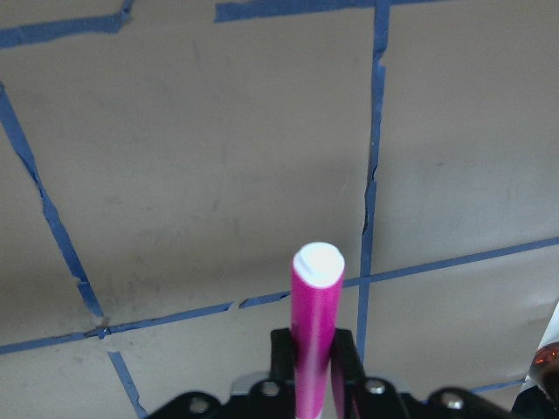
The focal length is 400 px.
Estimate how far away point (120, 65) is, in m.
0.244
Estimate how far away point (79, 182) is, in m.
0.278
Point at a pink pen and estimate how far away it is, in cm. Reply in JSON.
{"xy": [317, 272], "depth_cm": 12.0}
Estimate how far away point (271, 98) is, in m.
0.272
